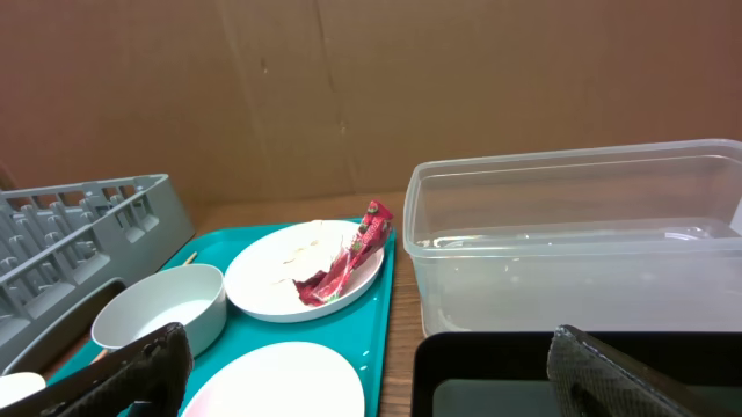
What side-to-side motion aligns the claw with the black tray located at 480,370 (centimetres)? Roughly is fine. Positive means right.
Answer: 9
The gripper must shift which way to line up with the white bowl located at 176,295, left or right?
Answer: left
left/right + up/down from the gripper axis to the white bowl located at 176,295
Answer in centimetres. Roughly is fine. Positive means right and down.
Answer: (-22, 19)
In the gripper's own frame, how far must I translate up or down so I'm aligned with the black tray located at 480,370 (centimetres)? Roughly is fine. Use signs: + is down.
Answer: 16
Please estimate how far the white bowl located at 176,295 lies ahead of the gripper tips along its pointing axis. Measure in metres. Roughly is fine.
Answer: 0.27
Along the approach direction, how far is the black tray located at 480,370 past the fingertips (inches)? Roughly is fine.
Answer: 5
